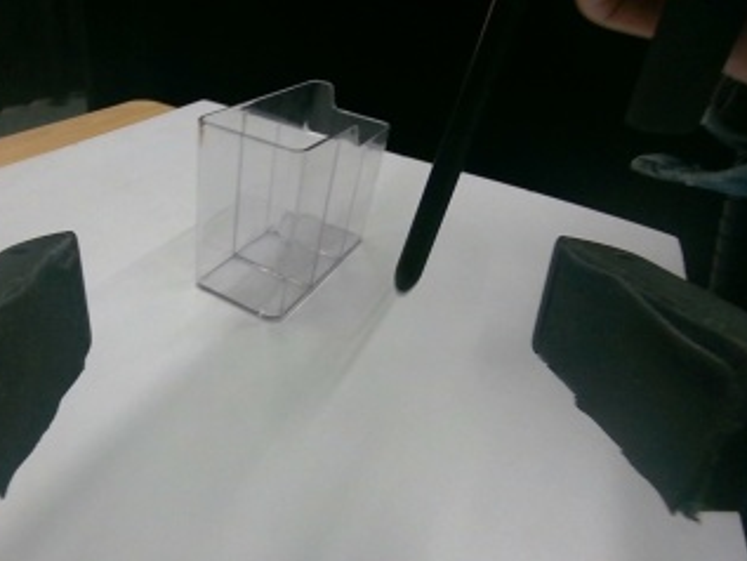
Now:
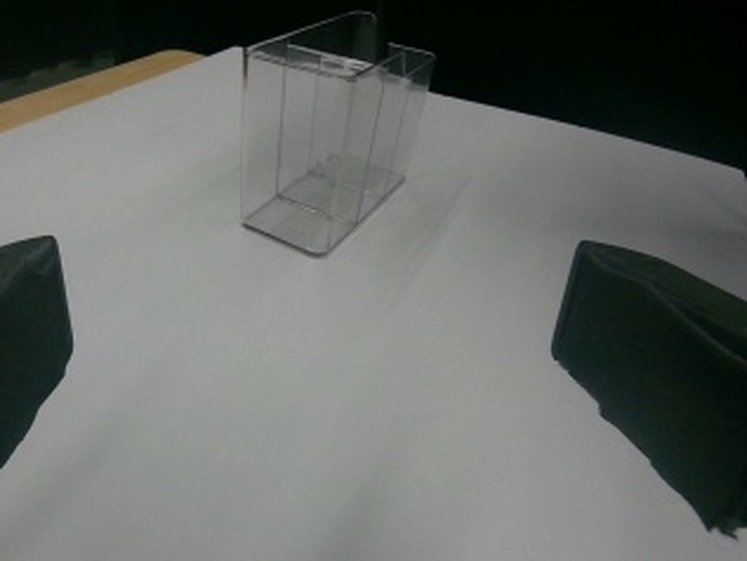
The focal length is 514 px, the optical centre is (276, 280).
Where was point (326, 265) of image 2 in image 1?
[279, 329]
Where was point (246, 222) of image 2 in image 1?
[201, 283]
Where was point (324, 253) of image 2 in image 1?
[277, 317]
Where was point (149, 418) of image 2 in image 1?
[87, 494]
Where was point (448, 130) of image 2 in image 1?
[406, 191]
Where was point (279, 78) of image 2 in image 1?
[234, 148]
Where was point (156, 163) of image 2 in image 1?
[116, 218]
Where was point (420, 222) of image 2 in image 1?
[375, 284]
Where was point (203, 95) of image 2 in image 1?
[169, 148]
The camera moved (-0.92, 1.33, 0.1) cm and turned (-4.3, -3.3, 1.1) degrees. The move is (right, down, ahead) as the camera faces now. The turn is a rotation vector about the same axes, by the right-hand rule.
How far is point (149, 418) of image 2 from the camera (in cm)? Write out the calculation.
In image 1: (87, 494)
Lens distortion: small
Corrected for the turn = (87, 494) rotated by (4.3, 3.3, -1.1) degrees = (128, 450)
Parallax in y = 450 - 418 = 32 px
Pixels from centre = 450 - 280 = 170 px
Depth = (focal length × move down - pixels from centre × move ahead) / parallax = (514 × 1.33 - 170 × 0.1) / 32 = (683.62 - 17) / 32 = 666.62 / 32 = 20.8 cm
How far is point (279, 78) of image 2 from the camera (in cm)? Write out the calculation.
In image 1: (234, 148)
Lens distortion: small
Corrected for the turn = (234, 148) rotated by (4.3, 3.3, -1.1) degrees = (260, 107)
Parallax in y = 107 - 78 = 29 px
Pixels from centre = 107 - 280 = -173 px
Depth = (focal length × move down - pixels from centre × move ahead) / parallax = (514 × 1.33 - (-173) × 0.1) / 29 = (683.62 - (-17.3)) / 29 = 700.92 / 29 = 24.2 cm
